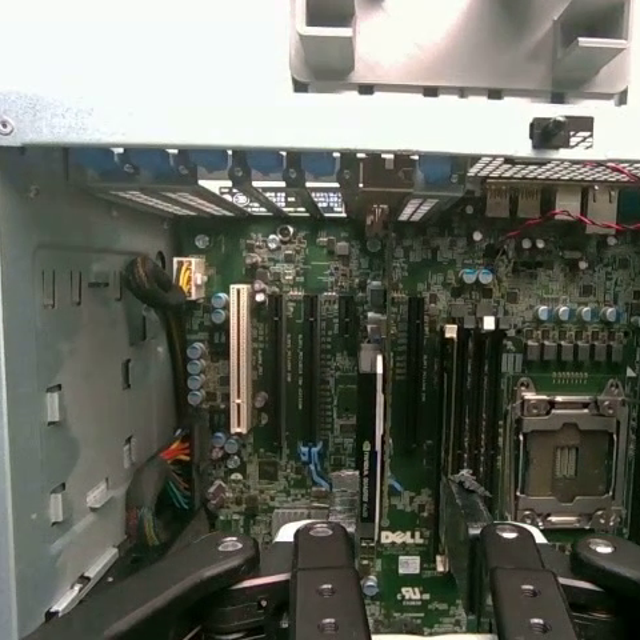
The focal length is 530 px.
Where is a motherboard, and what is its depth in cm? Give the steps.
Location: (406, 383)
Edges: (209, 430), (638, 408)
Apparent size = √((638 − 209)² + (430 − 408)²) = 430 px
Actual size ≈ 26.1 cm
Depth = focal length × actual size ÷ apparent size = 530 × 26.1 ÷ 430 = 32.2 cm
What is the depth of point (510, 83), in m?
0.319
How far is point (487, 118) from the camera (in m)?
0.158
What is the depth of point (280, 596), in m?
0.093
